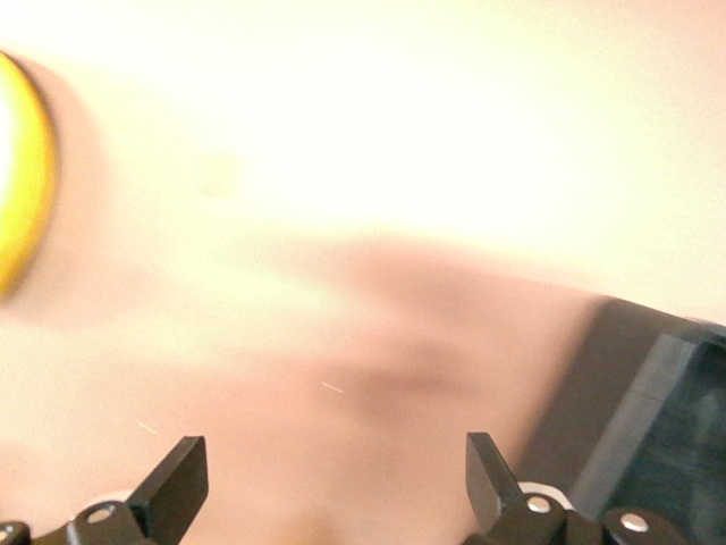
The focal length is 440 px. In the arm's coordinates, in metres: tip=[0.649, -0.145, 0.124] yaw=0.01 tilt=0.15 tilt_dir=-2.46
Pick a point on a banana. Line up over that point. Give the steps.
Banana: at (23, 204)
Where the gripper would land: (374, 335)
Error right in the picture ≈ -0.231 m
Error up in the picture ≈ 0.090 m
Picture right, in the arm's axes = (cos(yaw), sin(yaw)) = (cos(0.01), sin(0.01)) = (1.000, 0.010)
Picture up, in the arm's axes = (-sin(yaw), cos(yaw)) = (-0.010, 1.000)
Move = error right × picture right + error up × picture up = -0.231 × (1.000, 0.010) + 0.090 × (-0.010, 1.000) = (-0.232, 0.088) m
New position = tip + move = (0.649, -0.145) + (-0.232, 0.088) = (0.417, -0.057) m
Distance to move = √((-0.232)² + 0.088²) = 0.248 m
Already lined up (within 0.02 m)? 0.248 ≥ 0.02, so no
